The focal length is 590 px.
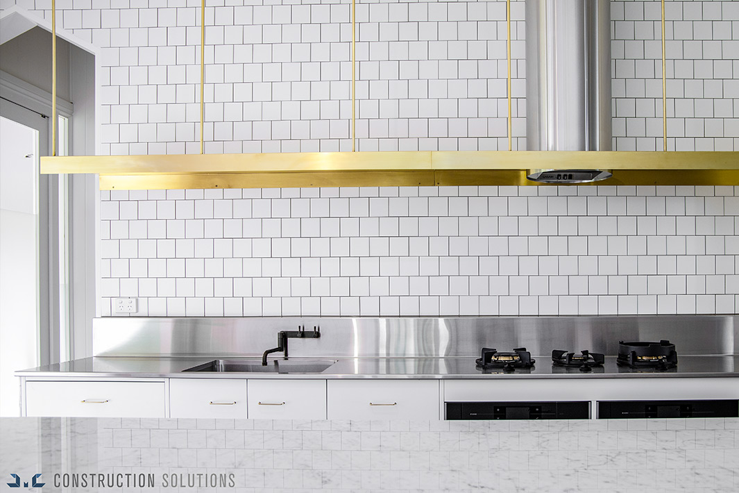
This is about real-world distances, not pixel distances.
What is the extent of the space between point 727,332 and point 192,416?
109 inches

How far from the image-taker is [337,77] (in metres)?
3.33

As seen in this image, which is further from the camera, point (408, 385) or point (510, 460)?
point (408, 385)

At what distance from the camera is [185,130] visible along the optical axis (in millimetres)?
3373

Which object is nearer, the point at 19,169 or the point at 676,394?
the point at 676,394

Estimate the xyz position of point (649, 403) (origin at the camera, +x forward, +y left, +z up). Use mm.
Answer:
(2572, -1216, -684)

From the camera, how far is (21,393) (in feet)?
8.85

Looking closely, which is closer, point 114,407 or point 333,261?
point 114,407

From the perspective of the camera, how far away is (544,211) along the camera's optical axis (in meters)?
3.27

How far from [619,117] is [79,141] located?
139 inches

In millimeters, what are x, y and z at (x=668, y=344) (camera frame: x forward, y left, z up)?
(2971, -1502, -490)

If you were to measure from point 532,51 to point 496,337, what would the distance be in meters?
1.49

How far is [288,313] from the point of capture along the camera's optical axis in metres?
3.31

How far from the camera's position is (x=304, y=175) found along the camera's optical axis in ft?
9.66

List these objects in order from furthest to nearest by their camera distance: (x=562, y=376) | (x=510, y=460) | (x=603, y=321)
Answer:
(x=603, y=321) > (x=562, y=376) > (x=510, y=460)

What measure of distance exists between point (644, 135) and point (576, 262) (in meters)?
0.81

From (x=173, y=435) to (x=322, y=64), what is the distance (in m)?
2.64

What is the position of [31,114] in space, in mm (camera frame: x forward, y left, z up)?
(3859, 2205, 863)

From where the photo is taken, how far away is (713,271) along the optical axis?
3256 mm

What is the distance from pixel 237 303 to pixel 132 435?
2271 mm

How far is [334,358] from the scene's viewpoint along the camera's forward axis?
3.16 m

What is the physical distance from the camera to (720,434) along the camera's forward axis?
104cm

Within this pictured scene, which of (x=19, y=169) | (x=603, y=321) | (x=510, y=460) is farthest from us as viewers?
(x=19, y=169)
